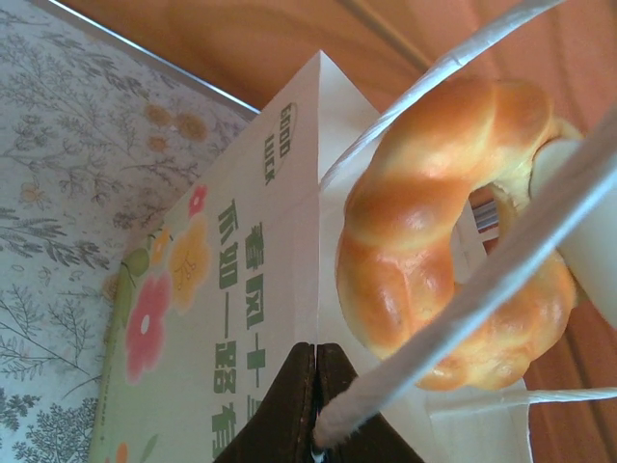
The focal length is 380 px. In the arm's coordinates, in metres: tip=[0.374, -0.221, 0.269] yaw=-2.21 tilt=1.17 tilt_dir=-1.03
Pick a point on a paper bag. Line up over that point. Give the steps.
Paper bag: at (228, 285)
Where the gripper would land: (71, 427)
Offset right in the picture: about 0.004 m
Offset up in the picture: about 0.043 m
Picture right, in the arm's axes = (cos(yaw), sin(yaw)) = (cos(-2.21), sin(-2.21)) = (-0.597, -0.803)
Picture up, in the arm's axes = (-sin(yaw), cos(yaw)) = (0.803, -0.597)
Move = offset right * picture right + offset up * picture up = 0.004 * (-0.597, -0.803) + 0.043 * (0.803, -0.597) = (0.032, -0.029) m
Goal = tip + move = (0.374, -0.221) + (0.032, -0.029) = (0.406, -0.250) m
Length of the move = sqrt(0.032^2 + (-0.029)^2) = 0.043 m
Already lined up (within 0.02 m)? 0.043 >= 0.02, so no
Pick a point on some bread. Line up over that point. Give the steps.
Bread: at (474, 134)
Where the gripper would land: (71, 427)
Offset right in the picture: about 0.019 m
Offset up in the picture: about 0.055 m
Picture right, in the arm's axes = (cos(yaw), sin(yaw)) = (cos(-2.21), sin(-2.21)) = (-0.597, -0.803)
Picture up, in the arm's axes = (-sin(yaw), cos(yaw)) = (0.803, -0.597)
Move = offset right * picture right + offset up * picture up = 0.019 * (-0.597, -0.803) + 0.055 * (0.803, -0.597) = (0.033, -0.048) m
Goal = tip + move = (0.374, -0.221) + (0.033, -0.048) = (0.407, -0.269) m
Length of the move = sqrt(0.033^2 + (-0.048)^2) = 0.058 m
Already lined up (within 0.02 m)? 0.058 >= 0.02, so no
